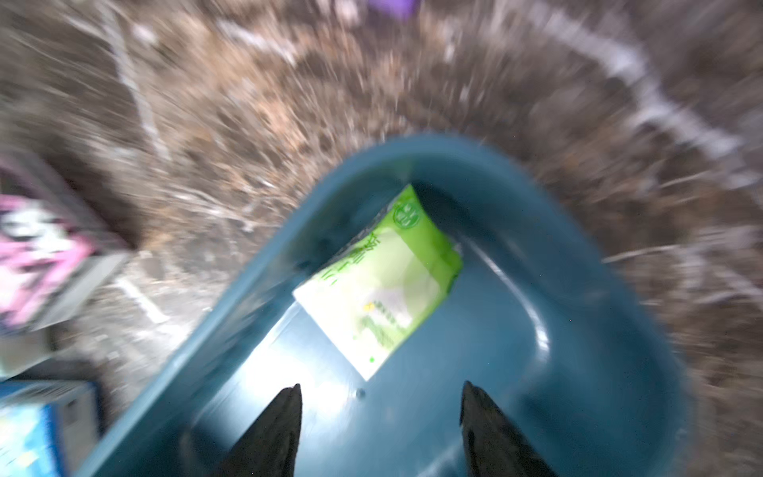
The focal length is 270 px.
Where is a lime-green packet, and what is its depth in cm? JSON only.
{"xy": [369, 299], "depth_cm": 12.2}
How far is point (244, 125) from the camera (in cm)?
14.8
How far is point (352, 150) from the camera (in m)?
0.149
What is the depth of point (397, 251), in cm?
11.9
